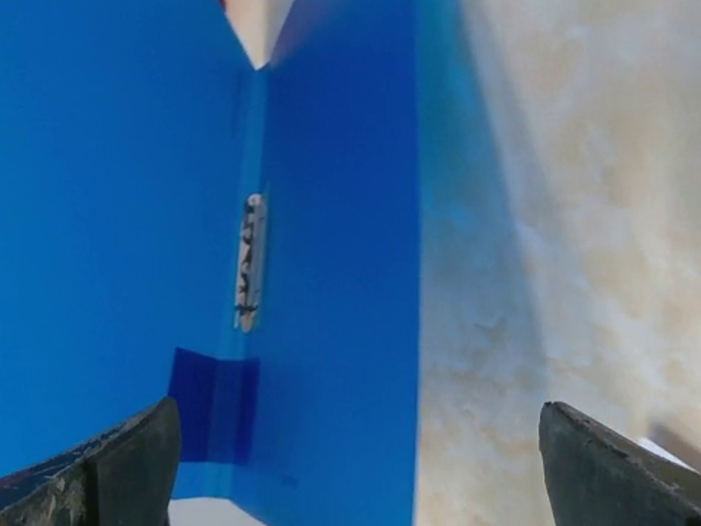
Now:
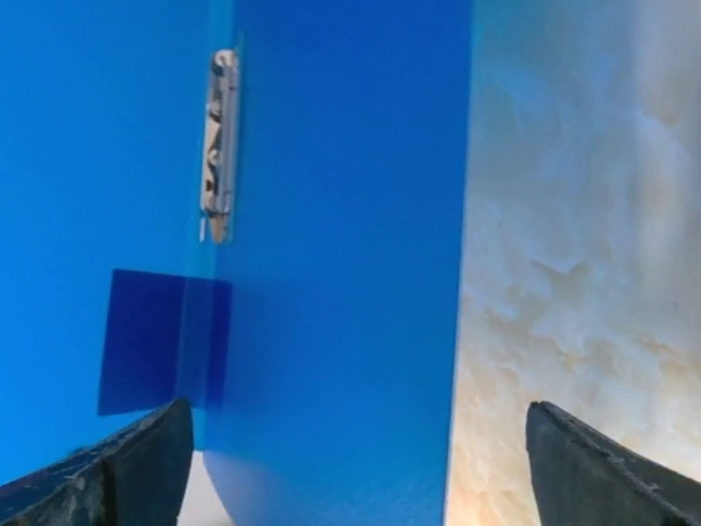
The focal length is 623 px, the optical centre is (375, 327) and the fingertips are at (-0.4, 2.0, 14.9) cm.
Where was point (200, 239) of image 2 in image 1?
[234, 327]
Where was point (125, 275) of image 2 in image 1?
[183, 352]
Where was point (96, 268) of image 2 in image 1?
[160, 348]
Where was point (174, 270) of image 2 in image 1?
[212, 354]
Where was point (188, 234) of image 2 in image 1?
[224, 326]
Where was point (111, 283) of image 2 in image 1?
[173, 357]
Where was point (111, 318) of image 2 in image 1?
[168, 387]
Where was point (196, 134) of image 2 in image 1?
[232, 253]
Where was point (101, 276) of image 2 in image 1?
[163, 353]
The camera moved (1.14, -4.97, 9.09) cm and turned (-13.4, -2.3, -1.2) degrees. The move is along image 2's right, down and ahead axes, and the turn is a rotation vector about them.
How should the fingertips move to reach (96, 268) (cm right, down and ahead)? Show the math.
Same point in image 1: (160, 348)
Lens distortion: small
With the camera's turn undone = (160, 348) rotated by (13.4, 2.3, 1.2) degrees = (185, 197)
Parallax in x = 185 − 96 = 89 px
Pixels from centre = 185 − 375 = -190 px
Depth = (focal length × move right − pixels from centre × move ahead) / parallax = (623 × 1.14 − (-190) × 9.09) / 89 = (710.22 − (-1727.1)) / 89 = 2437.32 / 89 = 27.4 cm
Right of the camera = (x − centre x) × depth / focal length = (96 − 375) × 27.4 / 623 = -12.3 cm
Down from the camera = (y − centre y) × depth / focal length = (268 − 327) × 27.4 / 623 = -2.6 cm
From the fingertips = (right, down, depth) − fingertips = (-12.3, -2.6, 27.4) − (-0.4, 2.0, 14.9) = (-11.9, -4.6, 12.5) cm
Between the fingers? no
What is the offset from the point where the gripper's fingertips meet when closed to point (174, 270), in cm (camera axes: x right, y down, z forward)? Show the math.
Same point in image 1: (212, 354)
Lens distortion: small
With the camera's turn undone = (212, 354) rotated by (13.4, 2.3, 1.2) degrees = (237, 204)
Parallax in y = 204 − 270 = -66 px
Pixels from centre = 204 − 327 = -123 px
Depth = (focal length × move down − pixels from centre × move ahead) / parallax = (623 × (-4.97) − (-123) × 9.09) / (-66) = (-3096.31 − (-1118.07)) / (-66) = -1978.24 / (-66) = 30.0 cm
Right of the camera = (x − centre x) × depth / focal length = (174 − 375) × 30.0 / 623 = -9.7 cm
Down from the camera = (y − centre y) × depth / focal length = (270 − 327) × 30.0 / 623 = -2.7 cm
From the fingertips = (right, down, depth) − fingertips = (-9.7, -2.7, 30.0) − (-0.4, 2.0, 14.9) = (-9.3, -4.7, 15.1) cm
Between the fingers? no
